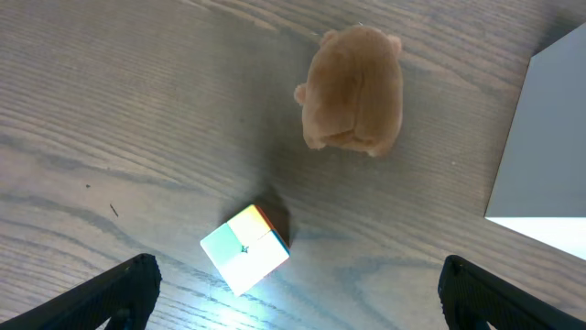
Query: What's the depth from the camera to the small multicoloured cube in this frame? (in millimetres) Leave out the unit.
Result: 223
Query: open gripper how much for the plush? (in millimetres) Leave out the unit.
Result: 96
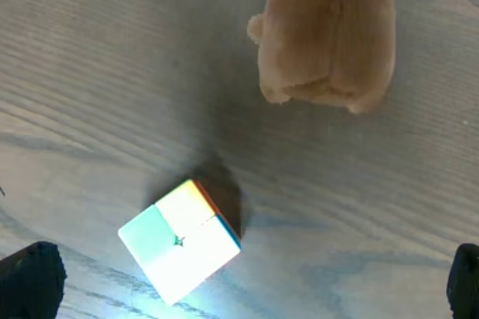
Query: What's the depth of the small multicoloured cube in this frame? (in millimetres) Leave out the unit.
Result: 223
